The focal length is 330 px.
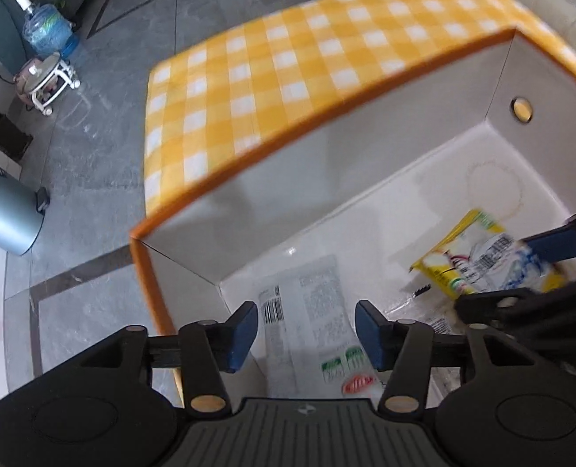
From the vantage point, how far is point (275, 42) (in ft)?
1.200

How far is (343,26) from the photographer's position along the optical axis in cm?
35.2

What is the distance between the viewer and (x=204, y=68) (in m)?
0.377

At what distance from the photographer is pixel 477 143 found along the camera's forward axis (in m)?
0.254

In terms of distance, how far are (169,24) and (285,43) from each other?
1286 millimetres

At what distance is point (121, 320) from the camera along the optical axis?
0.715 metres

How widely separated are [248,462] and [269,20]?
0.478m

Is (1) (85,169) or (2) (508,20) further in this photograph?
(1) (85,169)

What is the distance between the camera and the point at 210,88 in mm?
358

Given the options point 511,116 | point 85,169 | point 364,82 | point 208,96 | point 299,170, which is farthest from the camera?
point 85,169

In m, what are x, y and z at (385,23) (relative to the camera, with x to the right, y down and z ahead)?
(0.119, -0.264, 0.341)

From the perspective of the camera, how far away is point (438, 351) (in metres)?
0.088

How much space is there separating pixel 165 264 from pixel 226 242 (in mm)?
49

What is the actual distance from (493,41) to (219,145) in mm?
263

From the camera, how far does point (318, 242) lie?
0.253m

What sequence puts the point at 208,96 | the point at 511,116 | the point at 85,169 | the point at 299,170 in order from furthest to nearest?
the point at 85,169 > the point at 208,96 > the point at 511,116 > the point at 299,170

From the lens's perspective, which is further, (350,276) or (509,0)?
(509,0)

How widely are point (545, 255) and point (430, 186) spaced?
0.116 meters

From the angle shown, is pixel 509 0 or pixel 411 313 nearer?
pixel 411 313

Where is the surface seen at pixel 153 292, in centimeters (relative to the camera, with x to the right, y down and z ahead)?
(-6.8, 3.0, 15.5)

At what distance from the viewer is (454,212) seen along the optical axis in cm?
23.7

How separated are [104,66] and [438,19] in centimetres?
149.5

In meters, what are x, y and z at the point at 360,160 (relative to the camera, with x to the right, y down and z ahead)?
(0.051, -0.052, 0.224)
